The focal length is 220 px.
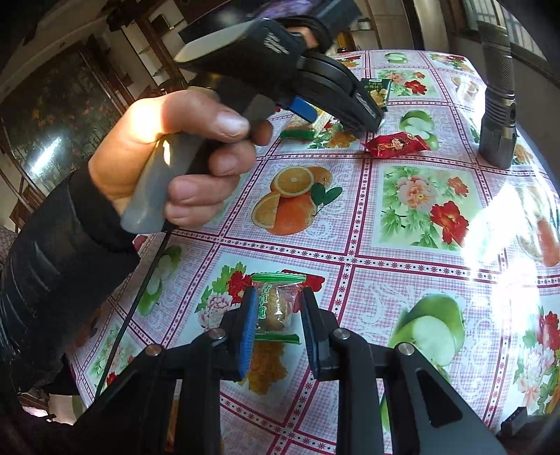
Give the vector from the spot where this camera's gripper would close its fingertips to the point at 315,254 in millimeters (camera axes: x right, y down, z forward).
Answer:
(27, -24, 26)

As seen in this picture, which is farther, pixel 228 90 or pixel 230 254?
pixel 230 254

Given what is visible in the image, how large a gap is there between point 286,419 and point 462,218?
0.609ft

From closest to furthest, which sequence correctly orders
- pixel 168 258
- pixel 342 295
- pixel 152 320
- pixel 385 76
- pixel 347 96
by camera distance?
pixel 347 96
pixel 342 295
pixel 152 320
pixel 168 258
pixel 385 76

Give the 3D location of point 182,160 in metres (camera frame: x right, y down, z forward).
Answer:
(-0.051, -0.041, 0.104)

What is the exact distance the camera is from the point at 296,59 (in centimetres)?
7.7

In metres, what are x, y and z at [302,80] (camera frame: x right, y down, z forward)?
(0.013, -0.079, 0.088)

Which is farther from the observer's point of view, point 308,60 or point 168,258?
point 168,258

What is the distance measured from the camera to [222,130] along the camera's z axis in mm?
95

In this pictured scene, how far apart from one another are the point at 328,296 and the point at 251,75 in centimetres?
13.6

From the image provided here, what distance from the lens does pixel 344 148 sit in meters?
0.217

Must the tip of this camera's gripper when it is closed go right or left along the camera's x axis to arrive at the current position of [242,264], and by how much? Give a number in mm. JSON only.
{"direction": "left", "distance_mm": 30}

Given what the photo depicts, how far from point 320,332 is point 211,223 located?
0.576ft

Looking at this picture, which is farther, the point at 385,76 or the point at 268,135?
the point at 385,76

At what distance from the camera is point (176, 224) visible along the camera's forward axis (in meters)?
0.119

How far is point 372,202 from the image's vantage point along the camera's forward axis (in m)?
0.163

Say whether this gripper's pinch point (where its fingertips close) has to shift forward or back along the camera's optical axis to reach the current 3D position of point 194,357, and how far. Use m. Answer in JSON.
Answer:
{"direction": "back", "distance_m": 0.067}

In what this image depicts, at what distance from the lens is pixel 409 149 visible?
171 millimetres

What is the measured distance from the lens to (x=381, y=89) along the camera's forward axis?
0.232 m

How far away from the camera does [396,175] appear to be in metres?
0.169

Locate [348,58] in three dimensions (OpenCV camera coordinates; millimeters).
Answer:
(155, -388, 330)

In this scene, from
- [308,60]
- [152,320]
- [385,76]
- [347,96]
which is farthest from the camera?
[385,76]

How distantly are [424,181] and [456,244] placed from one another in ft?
0.221

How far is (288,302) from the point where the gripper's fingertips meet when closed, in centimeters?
0.7

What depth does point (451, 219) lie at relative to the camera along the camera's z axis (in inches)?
4.88

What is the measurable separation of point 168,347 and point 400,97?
1.308 feet

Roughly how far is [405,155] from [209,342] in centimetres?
22.3
